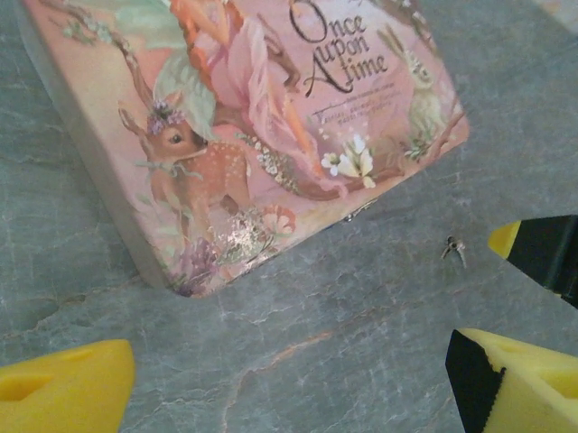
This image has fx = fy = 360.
In camera coordinates, the point at x=480, y=111 has a depth of 44 cm.
The camera depth at the point at x=420, y=164 is 23 cm.
The range from the camera to the point at x=285, y=60 is 19 cm.
Measured from the camera, the point at x=373, y=226 is 32 cm away.
The point at x=79, y=270 appears at a camera distance of 20 cm.
